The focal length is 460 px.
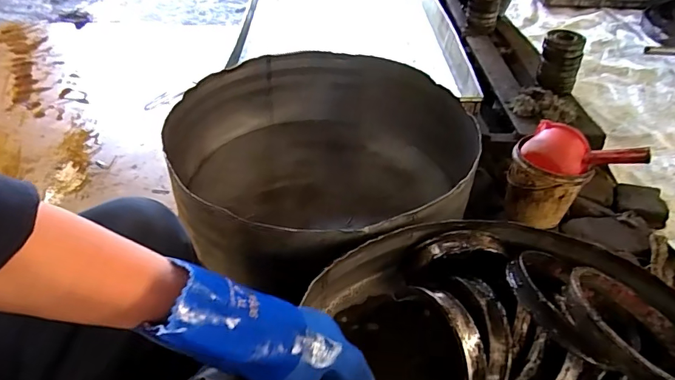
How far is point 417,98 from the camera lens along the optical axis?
3.401ft

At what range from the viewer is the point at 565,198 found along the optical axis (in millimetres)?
1040

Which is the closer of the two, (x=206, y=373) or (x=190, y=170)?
(x=206, y=373)

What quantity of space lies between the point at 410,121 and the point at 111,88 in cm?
119.6

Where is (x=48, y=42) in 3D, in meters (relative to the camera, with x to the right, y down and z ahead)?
(-1.182, -0.603, 1.897)

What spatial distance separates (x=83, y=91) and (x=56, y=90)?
0.319ft

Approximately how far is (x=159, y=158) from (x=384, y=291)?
94.9 cm

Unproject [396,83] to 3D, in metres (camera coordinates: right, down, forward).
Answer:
(0.136, -0.244, 1.062)

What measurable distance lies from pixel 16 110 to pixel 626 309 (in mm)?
1751

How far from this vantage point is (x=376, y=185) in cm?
104.1

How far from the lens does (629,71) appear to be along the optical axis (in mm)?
1809

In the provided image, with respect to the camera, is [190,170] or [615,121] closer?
[190,170]

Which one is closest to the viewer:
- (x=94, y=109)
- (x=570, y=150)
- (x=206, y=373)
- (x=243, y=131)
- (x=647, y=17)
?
(x=206, y=373)

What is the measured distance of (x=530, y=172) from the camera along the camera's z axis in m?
1.051

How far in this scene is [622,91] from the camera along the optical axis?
172.1 cm

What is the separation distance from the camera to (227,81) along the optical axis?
102.5 cm

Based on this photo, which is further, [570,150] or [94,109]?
[94,109]

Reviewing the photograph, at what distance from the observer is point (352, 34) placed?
6.572 feet

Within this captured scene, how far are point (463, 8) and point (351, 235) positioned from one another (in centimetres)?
152.9

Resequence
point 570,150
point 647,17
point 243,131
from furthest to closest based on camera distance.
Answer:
point 647,17 → point 243,131 → point 570,150

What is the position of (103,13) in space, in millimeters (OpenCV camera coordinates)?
(-1033, -778, 2045)

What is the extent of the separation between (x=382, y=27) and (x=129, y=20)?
1098 mm

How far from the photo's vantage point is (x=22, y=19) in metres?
2.013
